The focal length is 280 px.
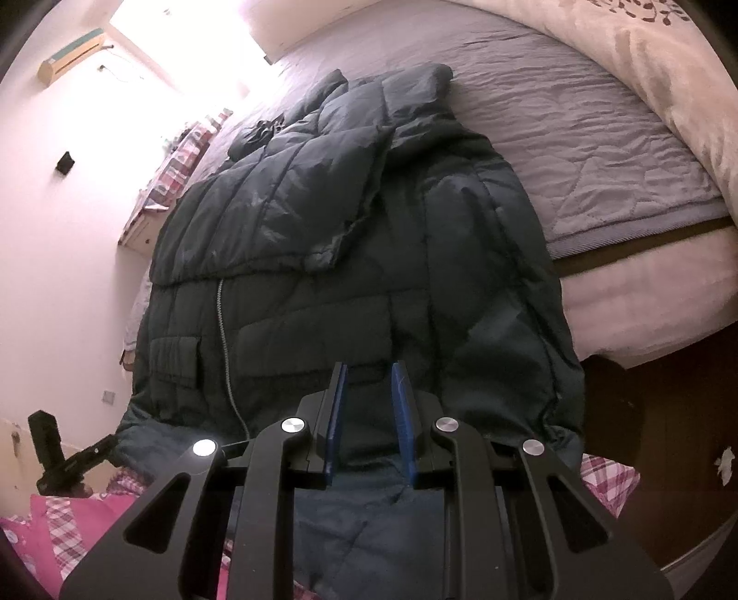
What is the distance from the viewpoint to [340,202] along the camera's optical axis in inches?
7.82

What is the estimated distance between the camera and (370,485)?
0.146 m

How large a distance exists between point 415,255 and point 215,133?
7.532 feet

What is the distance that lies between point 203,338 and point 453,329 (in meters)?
0.246

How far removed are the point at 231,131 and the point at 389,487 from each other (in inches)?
39.65

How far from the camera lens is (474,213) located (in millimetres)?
166

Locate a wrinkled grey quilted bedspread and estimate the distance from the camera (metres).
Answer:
(577, 139), 0.166 metres

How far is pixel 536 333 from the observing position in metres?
0.138

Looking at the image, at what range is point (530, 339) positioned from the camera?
138mm

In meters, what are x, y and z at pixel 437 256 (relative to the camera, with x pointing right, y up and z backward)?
(0.043, 0.029, -0.173)

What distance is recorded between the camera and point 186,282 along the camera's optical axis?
30.4cm

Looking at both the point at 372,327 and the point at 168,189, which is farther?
the point at 168,189

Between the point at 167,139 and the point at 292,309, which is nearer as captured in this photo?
the point at 292,309

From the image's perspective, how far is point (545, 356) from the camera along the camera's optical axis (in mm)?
132

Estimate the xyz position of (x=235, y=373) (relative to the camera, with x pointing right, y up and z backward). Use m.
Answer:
(-0.122, -0.064, -0.237)

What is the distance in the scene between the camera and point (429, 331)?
0.169 meters

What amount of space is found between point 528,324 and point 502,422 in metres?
0.056
